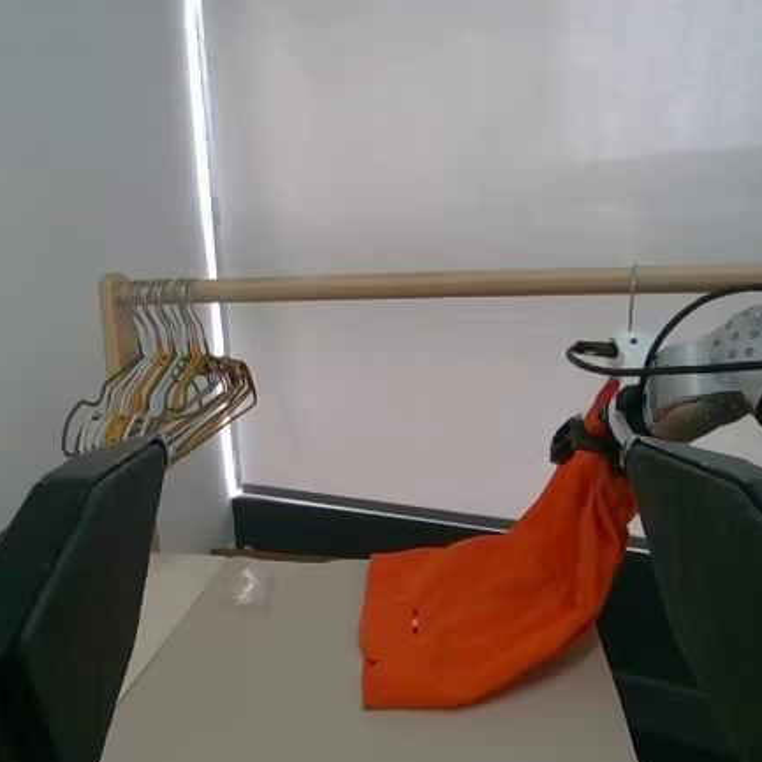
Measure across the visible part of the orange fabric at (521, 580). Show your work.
Physical size ≈ 24.8 cm
Edge pixels: (362, 661), (626, 527)
Size in pixels = √((626 − 362)² + (661 − 527)²) = 296 px
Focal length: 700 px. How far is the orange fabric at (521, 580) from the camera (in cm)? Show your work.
Distance from the camera = focal length × physical size ÷ size in pixels = 700 × 24.8 ÷ 296 = 58.6 cm
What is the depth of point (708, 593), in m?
0.083
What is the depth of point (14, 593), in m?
0.064
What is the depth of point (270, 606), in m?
0.703
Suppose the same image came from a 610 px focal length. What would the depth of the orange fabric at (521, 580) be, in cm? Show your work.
Distance from the camera = focal length × physical size ÷ size in pixels = 610 × 24.8 ÷ 296 = 51.1 cm
